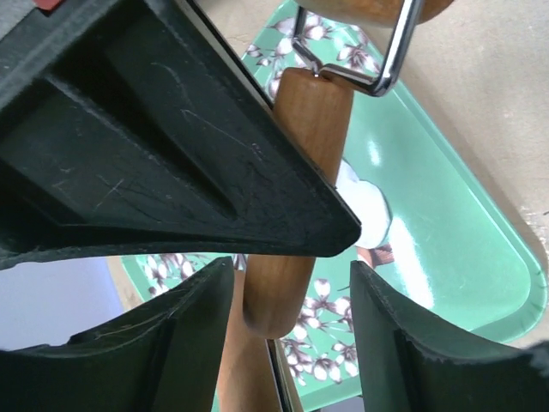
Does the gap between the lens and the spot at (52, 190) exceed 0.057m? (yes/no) yes
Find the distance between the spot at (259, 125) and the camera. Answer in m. ~0.082m
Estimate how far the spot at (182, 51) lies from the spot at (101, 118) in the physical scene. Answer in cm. ~2.0cm
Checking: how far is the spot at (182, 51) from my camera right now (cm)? ~7.3cm
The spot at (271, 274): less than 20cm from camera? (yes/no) yes
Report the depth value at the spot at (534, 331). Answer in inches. ~9.7in
